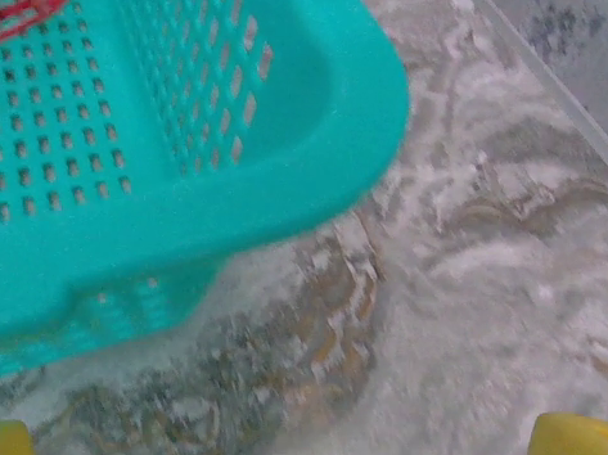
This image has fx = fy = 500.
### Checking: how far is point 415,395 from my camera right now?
Roughly 6.5in.

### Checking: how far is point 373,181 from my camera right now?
Roughly 3.0in.

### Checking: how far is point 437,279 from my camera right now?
Roughly 7.5in.

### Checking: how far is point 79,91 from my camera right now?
Roughly 8.8in.

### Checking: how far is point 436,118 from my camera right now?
Roughly 9.6in.

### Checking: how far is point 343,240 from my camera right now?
Roughly 7.7in.

